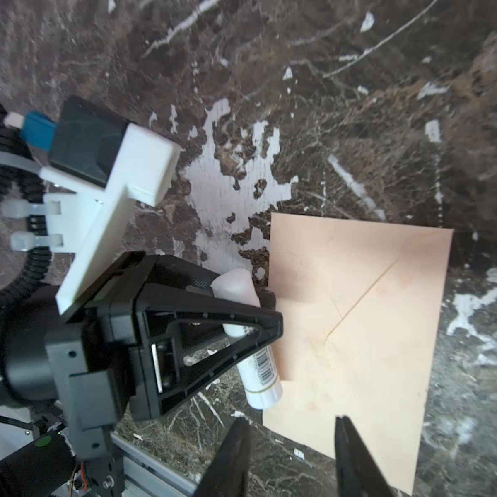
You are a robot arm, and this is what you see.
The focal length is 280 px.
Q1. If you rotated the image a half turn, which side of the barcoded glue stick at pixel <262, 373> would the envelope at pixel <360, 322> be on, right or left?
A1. left

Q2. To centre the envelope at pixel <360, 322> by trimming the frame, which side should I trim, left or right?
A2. left

